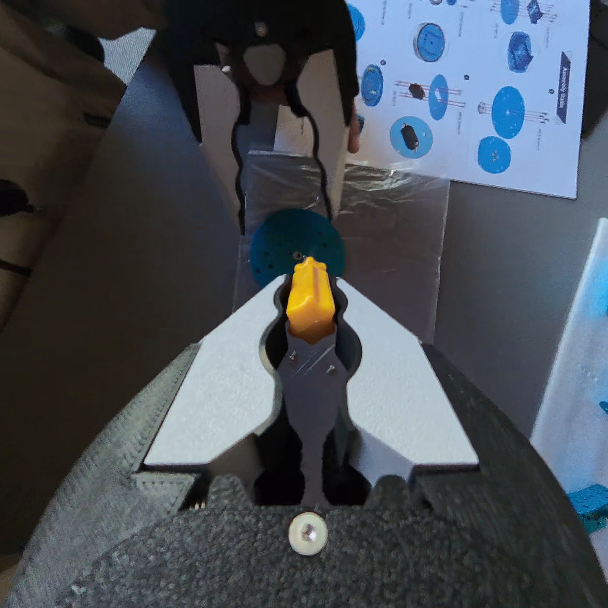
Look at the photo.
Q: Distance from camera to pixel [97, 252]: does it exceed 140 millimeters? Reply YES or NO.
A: YES
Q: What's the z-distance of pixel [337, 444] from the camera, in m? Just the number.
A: 0.257
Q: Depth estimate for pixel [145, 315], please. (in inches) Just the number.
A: 10.3
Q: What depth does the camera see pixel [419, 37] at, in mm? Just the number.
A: 301
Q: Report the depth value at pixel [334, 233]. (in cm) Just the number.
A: 27.4
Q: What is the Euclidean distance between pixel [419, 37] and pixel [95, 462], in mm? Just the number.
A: 395
